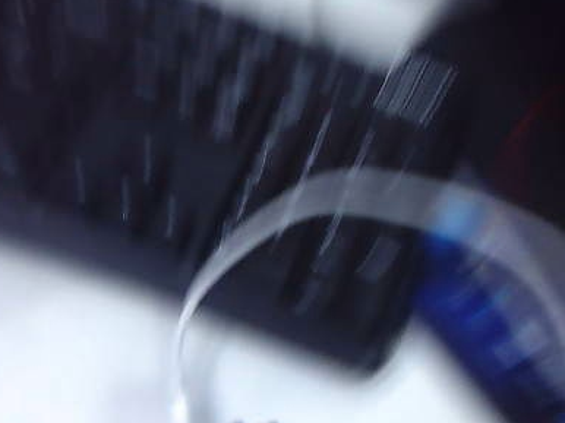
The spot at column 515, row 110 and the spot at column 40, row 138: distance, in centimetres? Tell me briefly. Estimated: 23.9 cm.
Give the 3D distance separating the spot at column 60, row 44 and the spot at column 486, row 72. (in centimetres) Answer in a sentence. My estimate is 22.2 cm.
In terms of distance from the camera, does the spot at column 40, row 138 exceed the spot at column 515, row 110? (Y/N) N
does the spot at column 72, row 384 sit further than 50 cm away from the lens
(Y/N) N
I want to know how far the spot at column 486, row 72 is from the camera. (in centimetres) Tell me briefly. Close to 36.4 cm.
